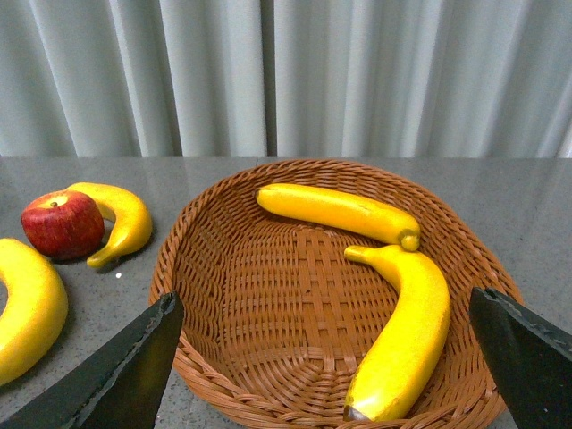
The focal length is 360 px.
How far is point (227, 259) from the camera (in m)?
0.350
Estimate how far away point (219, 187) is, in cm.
37.7
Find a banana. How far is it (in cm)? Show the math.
Position in the image: (366, 216)
Edge pixels: (258, 189), (419, 232)
Size in the image = sqrt((419 - 258)^2 + (232 - 189)^2) = 167 px
Actual size: about 17.7 cm
Depth = focal length * actual size / size in the image = 360 * 17.7 / 167 = 38.2 cm
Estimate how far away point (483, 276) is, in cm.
26.3
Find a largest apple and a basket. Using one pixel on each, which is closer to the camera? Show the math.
Largest apple: at (63, 221), depth: about 34.3 cm
Basket: at (284, 316), depth: about 29.3 cm
Comparison: 29.3 < 34.3
Closer to the camera: basket
